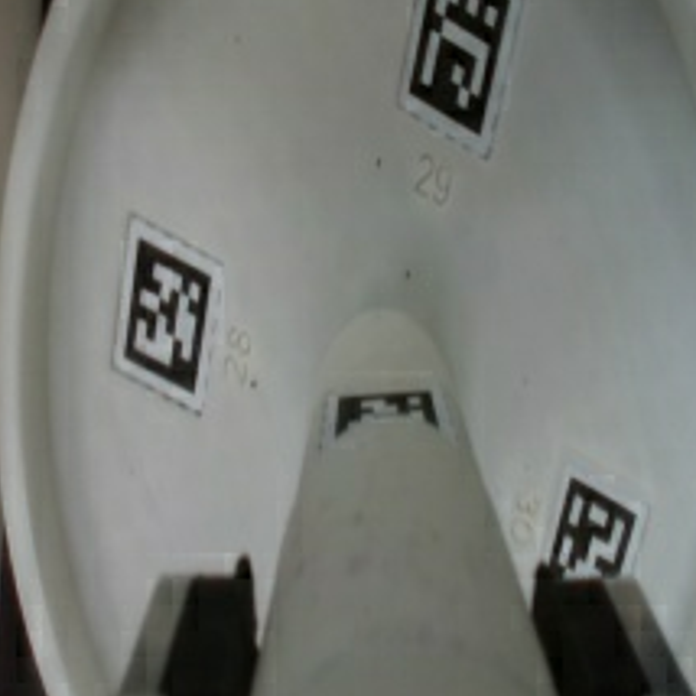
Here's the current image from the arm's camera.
Input: What distance is the point at x=213, y=375 from the camera at?
Output: 14.9 cm
Input: What distance is the point at x=174, y=336 from the camera at?
Output: 14.8 cm
Input: What distance is the point at x=645, y=391 from the camera at?
Output: 14.4 cm
Input: What distance is the point at x=661, y=382 from the camera at?
Output: 14.3 cm
